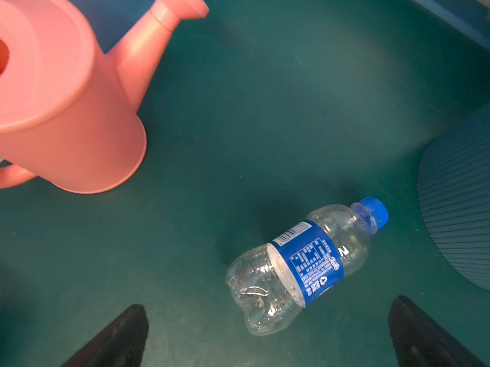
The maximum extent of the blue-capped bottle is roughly 15.3 cm.
